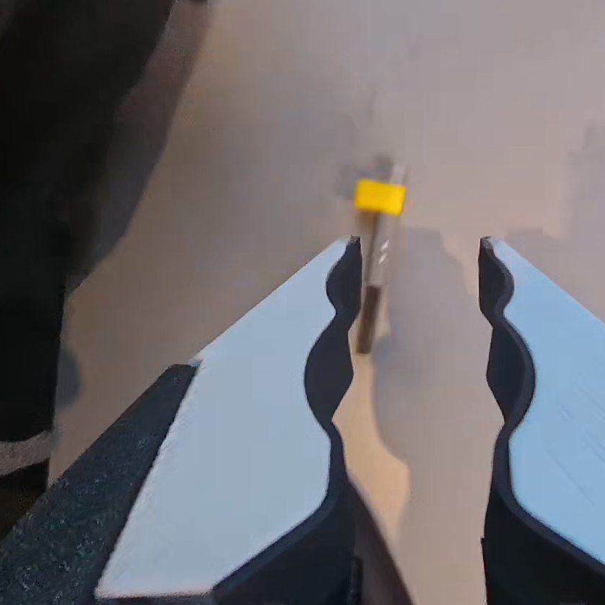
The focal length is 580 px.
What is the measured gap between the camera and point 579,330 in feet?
0.308

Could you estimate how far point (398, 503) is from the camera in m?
0.185

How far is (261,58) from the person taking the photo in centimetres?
20.4

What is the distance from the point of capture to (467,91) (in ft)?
0.586

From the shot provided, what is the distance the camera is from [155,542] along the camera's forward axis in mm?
72

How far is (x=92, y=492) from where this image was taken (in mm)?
80

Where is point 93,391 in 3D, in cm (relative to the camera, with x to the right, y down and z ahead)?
(-6.8, 3.1, 22.4)

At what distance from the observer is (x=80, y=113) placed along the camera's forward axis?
0.193m

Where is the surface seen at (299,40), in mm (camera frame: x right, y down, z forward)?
(2, -87, 199)

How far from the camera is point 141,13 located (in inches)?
7.49

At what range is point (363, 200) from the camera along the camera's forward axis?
0.597 ft
